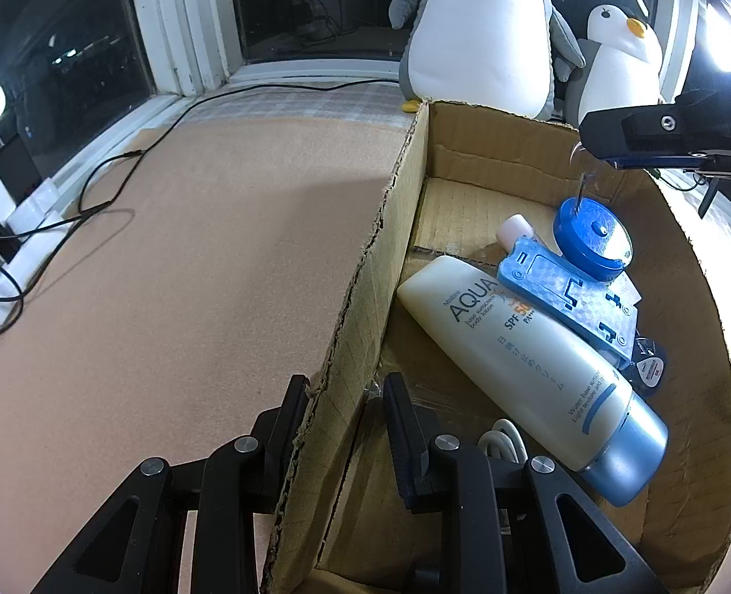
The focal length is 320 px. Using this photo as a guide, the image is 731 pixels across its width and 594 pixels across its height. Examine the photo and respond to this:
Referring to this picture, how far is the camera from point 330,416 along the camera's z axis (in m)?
0.078

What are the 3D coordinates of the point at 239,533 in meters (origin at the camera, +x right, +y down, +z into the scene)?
(-0.024, 0.046, 0.046)

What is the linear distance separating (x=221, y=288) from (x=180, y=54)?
1.477ft

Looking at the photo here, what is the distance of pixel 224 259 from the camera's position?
0.178 meters

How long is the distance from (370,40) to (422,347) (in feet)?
1.491

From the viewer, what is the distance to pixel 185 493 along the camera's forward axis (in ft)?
0.190

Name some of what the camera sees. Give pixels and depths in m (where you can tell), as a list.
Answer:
- sunscreen tube (521, 367): 0.111 m
- cardboard box (691, 279)
- round blue disc (593, 240): 0.130 m
- pinkish-tan mat (159, 248): 0.186 m

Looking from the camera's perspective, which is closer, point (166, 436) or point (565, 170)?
point (166, 436)

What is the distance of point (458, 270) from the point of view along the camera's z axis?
0.478 feet

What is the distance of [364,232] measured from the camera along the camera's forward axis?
0.190m

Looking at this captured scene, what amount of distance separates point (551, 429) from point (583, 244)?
0.295 feet

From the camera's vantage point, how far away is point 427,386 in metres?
0.132

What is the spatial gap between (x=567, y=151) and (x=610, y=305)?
12.0 cm

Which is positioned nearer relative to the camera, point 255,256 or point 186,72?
point 255,256

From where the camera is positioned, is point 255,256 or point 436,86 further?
point 436,86

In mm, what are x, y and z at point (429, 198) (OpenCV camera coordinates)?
(42, -65, 201)

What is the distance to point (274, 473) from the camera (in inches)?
2.61

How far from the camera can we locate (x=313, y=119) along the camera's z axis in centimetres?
28.9
